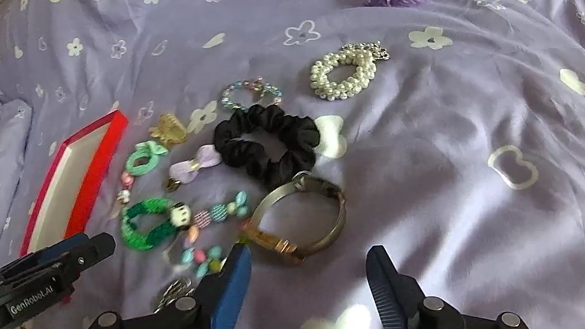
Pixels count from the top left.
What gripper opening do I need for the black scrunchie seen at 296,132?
5.5 cm, roughly.
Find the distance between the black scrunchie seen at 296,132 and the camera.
It's about 19.3 cm away.
